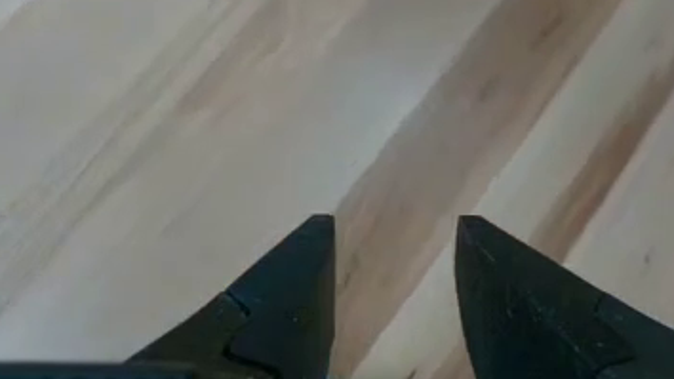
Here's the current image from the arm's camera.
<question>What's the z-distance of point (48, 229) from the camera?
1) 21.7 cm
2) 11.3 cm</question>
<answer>1</answer>
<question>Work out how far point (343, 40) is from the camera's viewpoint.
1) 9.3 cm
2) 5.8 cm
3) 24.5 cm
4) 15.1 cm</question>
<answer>3</answer>
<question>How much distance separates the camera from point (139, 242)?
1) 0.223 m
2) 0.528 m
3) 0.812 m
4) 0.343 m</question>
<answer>1</answer>
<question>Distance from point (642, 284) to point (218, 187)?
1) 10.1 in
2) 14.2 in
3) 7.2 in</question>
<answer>3</answer>
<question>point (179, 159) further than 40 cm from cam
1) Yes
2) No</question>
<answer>2</answer>
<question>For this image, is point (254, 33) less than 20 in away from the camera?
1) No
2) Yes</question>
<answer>2</answer>
